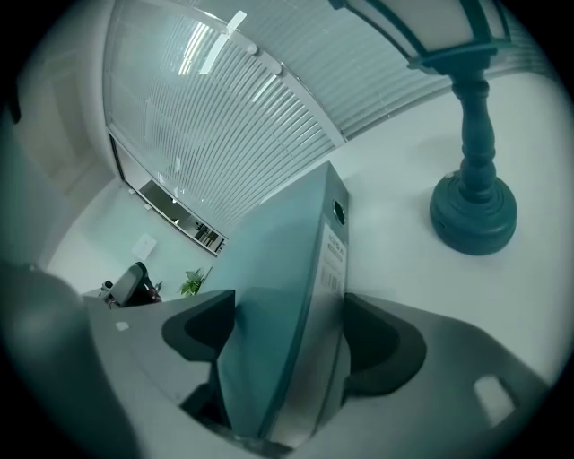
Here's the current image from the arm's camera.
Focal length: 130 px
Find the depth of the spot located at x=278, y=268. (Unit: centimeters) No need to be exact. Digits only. 9
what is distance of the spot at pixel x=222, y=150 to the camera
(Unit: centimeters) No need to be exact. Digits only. 48
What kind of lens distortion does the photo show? Strong fisheye distortion
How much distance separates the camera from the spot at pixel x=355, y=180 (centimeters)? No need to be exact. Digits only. 20
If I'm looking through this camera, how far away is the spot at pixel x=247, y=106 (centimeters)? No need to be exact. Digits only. 33
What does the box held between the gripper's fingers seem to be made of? Cardboard or stiff paperboard
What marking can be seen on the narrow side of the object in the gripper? It has a white label with dark printed markings on it.
